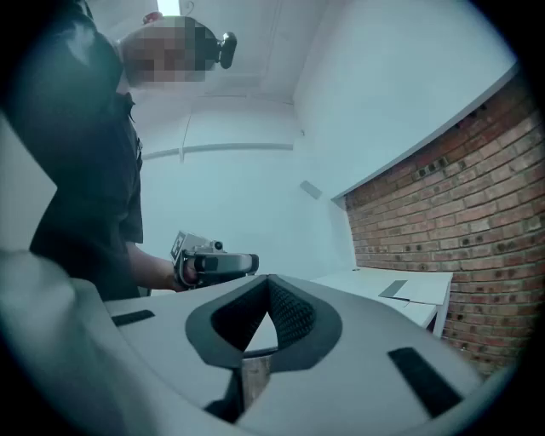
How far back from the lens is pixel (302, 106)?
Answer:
Looks like 142.6 centimetres.
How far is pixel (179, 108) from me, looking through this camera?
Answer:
It's about 132.5 centimetres away.
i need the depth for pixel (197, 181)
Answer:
The depth is 110.9 centimetres.
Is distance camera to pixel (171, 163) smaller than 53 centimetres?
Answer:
nope
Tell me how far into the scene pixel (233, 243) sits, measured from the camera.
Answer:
101.9 centimetres, roughly.
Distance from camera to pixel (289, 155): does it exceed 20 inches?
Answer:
yep
